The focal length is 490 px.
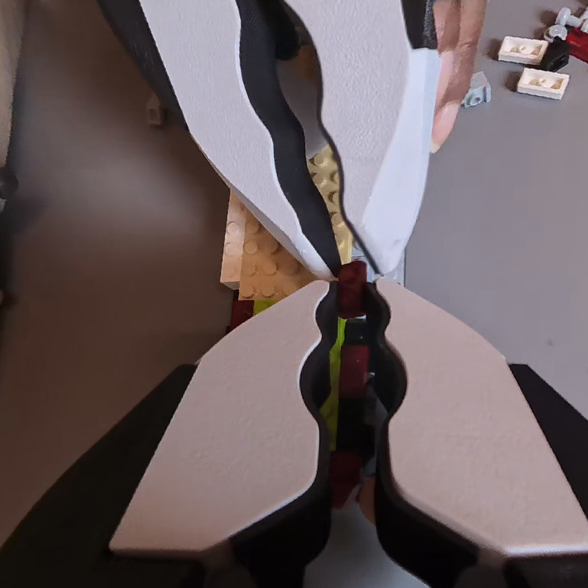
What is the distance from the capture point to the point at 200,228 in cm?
21.7

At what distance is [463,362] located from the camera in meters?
0.09

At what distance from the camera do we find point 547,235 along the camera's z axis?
158mm

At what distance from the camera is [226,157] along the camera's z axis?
0.441 feet

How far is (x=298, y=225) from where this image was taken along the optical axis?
13.1 centimetres

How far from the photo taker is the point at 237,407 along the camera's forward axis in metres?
0.09

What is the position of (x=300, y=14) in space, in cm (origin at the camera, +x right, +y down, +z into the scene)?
(0.3, -6.1, 11.1)

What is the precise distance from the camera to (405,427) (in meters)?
0.08

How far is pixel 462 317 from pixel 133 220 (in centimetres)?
15.3

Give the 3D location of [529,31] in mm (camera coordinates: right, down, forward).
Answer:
(92, -101, 182)

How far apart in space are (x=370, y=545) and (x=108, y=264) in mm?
162

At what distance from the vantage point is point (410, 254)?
0.18m

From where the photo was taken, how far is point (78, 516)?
70 mm

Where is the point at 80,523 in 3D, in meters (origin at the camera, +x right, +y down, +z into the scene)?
(-0.028, 0.031, 0.069)
